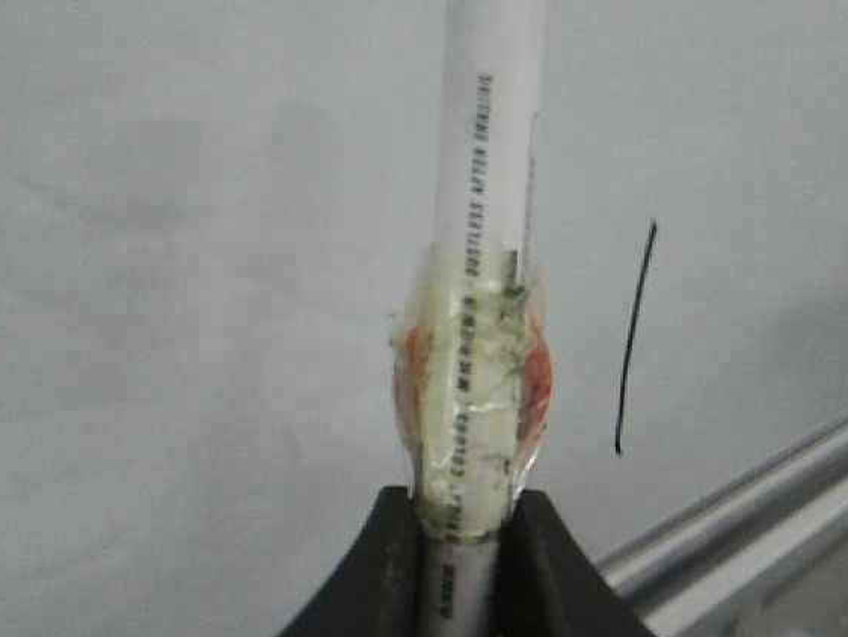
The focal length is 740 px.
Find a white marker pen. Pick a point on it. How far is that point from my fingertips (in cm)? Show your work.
Where the fingertips would meet: at (463, 543), depth ≈ 11.6 cm
White marker pen: at (480, 287), depth ≈ 11.0 cm
Forward = object depth − fingertip depth = 11.0 − 11.6 = -0.6 cm
Right of the fingertips ≈ 0.3 cm
Down from the fingertips ≈ -4.0 cm
Straight-line distance = √(forward² + right² + down²) = √((-0.6)² + 0.3² + (-4.0)²) = 4.1 cm
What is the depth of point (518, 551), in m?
0.096
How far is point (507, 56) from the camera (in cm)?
10.6
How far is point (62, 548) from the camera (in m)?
0.136
